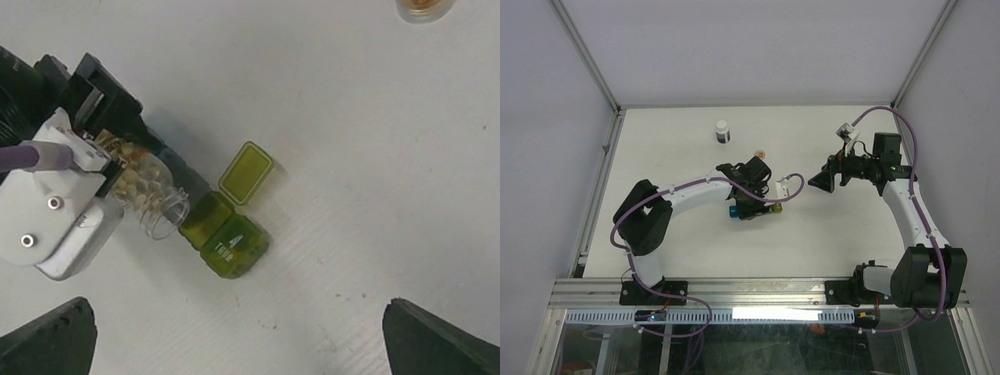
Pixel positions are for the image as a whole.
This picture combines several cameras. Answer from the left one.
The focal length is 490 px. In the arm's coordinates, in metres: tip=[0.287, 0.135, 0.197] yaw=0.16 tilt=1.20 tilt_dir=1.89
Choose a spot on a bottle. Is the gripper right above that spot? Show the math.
Bottle: pixel (146, 193)
Spot straight below the gripper: (353, 352)
Offset right in the picture ≈ -0.116 m
Offset up in the picture ≈ 0.101 m
Picture right, in the arm's axes = (cos(yaw), sin(yaw)) = (cos(0.16), sin(0.16)) = (0.987, 0.159)
Picture up, in the arm's axes = (-sin(yaw), cos(yaw)) = (-0.159, 0.987)
Move = offset right · picture right + offset up · picture up = -0.116 · (0.987, 0.159) + 0.101 · (-0.159, 0.987) = (-0.131, 0.081) m
Target = tip + move = (0.287, 0.135) + (-0.131, 0.081) = (0.156, 0.216) m
Distance to move = √((-0.131)² + 0.081²) = 0.154 m
Lined up (within 0.02 m)? 0.154 ≥ 0.02, so no
